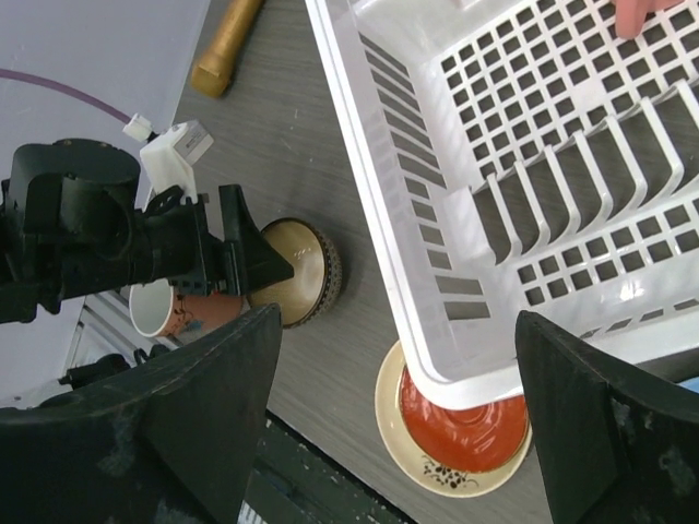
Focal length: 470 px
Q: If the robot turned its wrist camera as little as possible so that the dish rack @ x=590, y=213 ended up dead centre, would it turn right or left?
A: Right
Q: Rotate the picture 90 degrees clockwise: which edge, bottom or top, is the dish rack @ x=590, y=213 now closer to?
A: Bottom
